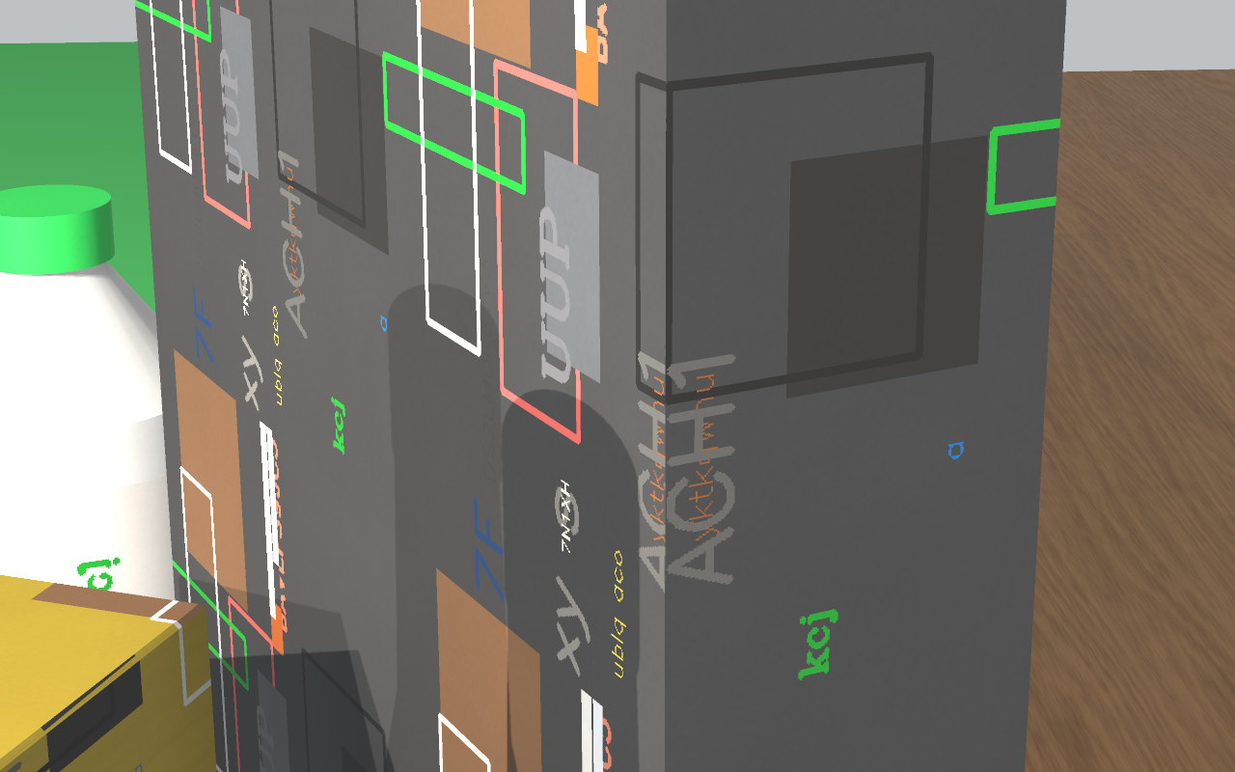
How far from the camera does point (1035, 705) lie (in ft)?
7.182

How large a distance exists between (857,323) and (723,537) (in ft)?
0.097

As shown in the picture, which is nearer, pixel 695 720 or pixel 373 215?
pixel 695 720

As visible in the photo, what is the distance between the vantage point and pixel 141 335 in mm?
550

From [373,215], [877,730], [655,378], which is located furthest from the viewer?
[373,215]

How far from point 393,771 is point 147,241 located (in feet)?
2.365

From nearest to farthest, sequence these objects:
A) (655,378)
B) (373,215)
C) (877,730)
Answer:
(655,378)
(877,730)
(373,215)

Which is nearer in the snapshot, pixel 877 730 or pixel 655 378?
pixel 655 378

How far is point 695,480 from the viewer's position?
0.282 m

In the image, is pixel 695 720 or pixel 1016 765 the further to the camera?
pixel 1016 765

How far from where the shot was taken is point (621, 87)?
0.275 m

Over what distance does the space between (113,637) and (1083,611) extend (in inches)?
83.36

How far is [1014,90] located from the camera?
0.288 m

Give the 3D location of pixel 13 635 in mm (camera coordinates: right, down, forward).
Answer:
(-85, 35, 344)

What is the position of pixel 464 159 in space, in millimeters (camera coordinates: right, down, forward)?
(-20, -29, 316)

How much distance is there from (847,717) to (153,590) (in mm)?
283

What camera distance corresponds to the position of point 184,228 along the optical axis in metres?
0.428

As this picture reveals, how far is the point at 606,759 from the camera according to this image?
1.004 ft

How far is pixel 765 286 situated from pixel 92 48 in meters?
1.276

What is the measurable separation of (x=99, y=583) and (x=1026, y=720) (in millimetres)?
283

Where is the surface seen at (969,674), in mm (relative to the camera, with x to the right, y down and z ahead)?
(45, 37, 311)

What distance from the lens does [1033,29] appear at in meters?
0.287

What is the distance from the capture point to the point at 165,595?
555 millimetres
